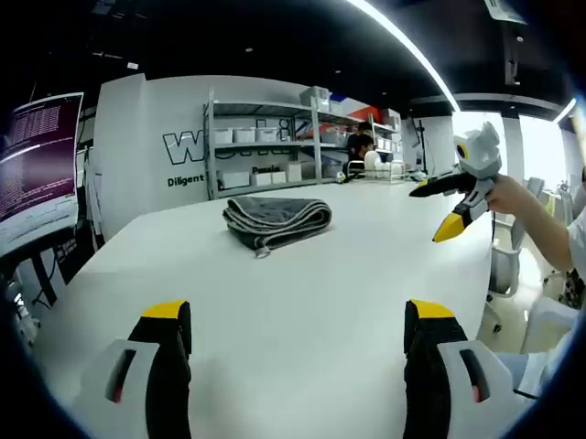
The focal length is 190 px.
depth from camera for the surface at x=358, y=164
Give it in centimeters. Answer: 164.3 cm.
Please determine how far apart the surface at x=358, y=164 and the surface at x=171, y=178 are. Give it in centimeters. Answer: 233.8 cm.
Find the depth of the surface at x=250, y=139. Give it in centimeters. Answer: 239.1 cm.
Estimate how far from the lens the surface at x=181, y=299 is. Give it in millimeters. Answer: 184 mm.
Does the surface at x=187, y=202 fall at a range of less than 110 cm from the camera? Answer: No.
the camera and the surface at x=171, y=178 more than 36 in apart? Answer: Yes.
